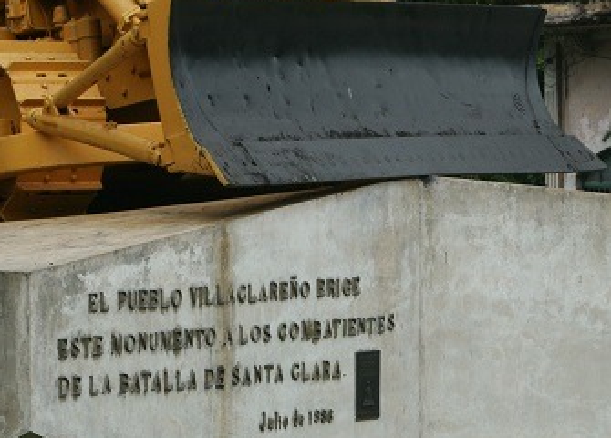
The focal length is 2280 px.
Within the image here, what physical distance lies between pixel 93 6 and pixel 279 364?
3.46 meters

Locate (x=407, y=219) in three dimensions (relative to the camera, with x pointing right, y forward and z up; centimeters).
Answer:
(48, 1079, 0)

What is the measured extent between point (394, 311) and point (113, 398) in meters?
1.73

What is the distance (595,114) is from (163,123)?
905 inches

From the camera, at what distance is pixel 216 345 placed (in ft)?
33.0

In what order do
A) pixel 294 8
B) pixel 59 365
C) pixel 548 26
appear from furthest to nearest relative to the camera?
1. pixel 548 26
2. pixel 294 8
3. pixel 59 365

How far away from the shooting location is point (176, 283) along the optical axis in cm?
987

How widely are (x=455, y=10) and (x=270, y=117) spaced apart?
140 centimetres

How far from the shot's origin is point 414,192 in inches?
427

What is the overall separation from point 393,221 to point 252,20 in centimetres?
122

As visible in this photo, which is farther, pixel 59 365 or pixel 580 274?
pixel 580 274

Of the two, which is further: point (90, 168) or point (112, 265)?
point (90, 168)

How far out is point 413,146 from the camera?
11.2 meters

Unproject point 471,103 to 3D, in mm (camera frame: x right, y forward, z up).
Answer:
(864, 11835, 603)

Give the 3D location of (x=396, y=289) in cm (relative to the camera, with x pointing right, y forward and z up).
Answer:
(43, 1077, -33)

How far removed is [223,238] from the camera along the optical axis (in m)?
10.1

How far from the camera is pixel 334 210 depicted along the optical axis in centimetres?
1055

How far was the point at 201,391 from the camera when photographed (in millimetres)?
9986

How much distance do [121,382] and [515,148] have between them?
3.03 metres

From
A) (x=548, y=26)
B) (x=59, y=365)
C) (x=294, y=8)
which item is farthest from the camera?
(x=548, y=26)

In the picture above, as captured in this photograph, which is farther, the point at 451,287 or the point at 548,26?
the point at 548,26

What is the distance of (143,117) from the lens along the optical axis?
12.6 meters

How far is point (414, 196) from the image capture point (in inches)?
426
